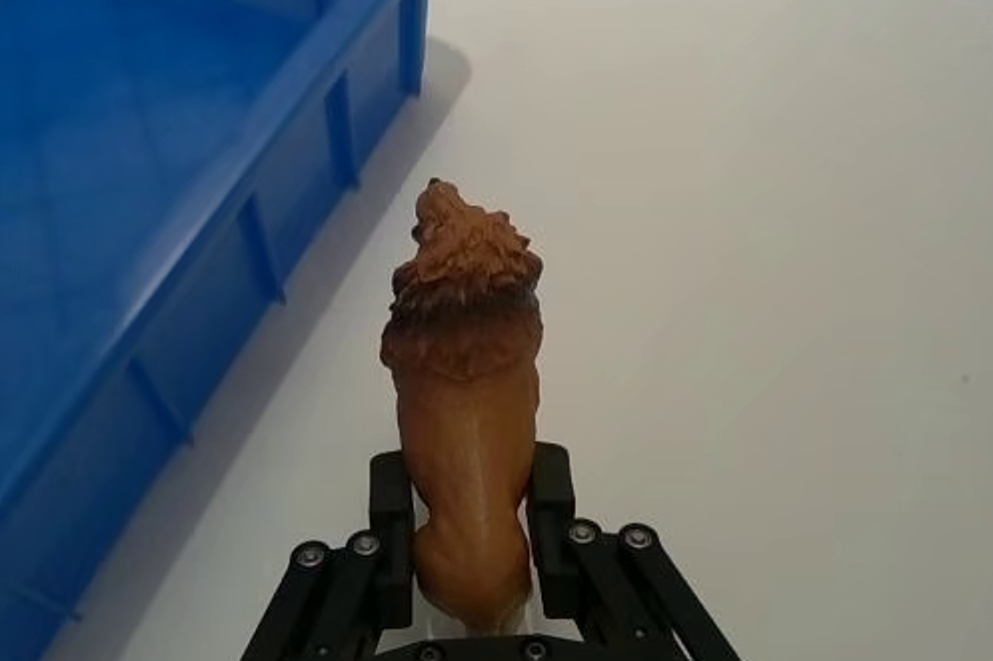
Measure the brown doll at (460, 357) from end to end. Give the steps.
Real size ≈ 8.3 cm
Endpoints: (448, 617), (468, 202)
Apparent size = √((468 - 448)² + (617 - 202)²) = 415 px
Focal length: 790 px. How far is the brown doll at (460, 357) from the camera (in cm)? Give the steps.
Distance = focal length × real size / apparent size = 790 × 8.3 / 415 = 15.8 cm
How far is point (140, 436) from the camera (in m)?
0.181
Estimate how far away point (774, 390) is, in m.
0.226
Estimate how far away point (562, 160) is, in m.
0.270
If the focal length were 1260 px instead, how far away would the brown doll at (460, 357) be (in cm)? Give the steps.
Distance = focal length × real size / apparent size = 1260 × 8.3 / 415 = 25.2 cm
